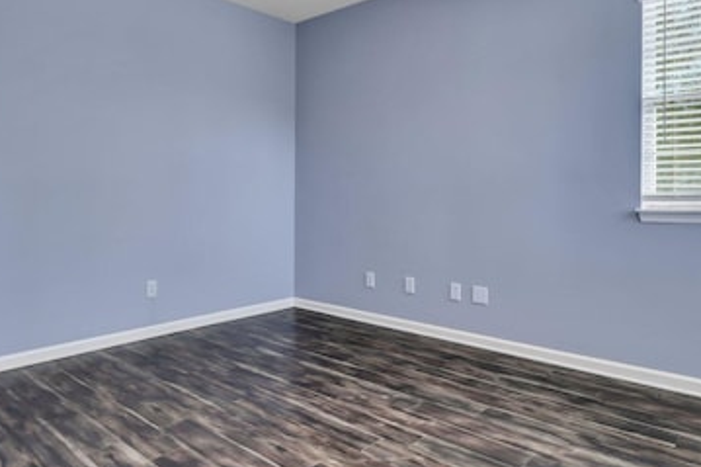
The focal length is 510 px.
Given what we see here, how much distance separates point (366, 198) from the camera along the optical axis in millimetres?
4576

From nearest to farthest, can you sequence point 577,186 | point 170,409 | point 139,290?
point 170,409 → point 577,186 → point 139,290

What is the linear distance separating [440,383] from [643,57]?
7.64 feet

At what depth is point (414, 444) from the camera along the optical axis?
244 centimetres

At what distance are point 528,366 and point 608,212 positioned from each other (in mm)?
1140

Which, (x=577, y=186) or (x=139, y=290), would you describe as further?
(x=139, y=290)

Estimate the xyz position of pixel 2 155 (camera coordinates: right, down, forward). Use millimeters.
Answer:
(-2221, -508, 3226)

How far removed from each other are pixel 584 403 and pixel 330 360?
62.1 inches

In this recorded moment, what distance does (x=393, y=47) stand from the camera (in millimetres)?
4277

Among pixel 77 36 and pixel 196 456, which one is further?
pixel 77 36

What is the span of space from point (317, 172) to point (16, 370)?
2830 millimetres

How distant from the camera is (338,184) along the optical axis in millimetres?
4774

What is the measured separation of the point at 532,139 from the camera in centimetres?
354

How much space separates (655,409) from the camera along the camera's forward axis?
2.84 metres

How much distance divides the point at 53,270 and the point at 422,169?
281cm

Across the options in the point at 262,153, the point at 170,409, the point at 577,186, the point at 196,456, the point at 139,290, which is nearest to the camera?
the point at 196,456

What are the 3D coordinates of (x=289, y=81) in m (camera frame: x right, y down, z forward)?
(-0.61, -1.54, 5.03)

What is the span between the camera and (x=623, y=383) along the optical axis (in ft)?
10.5

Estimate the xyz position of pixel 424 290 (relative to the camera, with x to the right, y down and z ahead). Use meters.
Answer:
(0.60, 0.44, 4.22)

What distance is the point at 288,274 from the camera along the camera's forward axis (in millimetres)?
5143

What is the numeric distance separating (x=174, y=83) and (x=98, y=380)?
230 centimetres

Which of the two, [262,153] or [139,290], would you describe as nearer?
[139,290]

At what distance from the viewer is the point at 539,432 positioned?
256cm
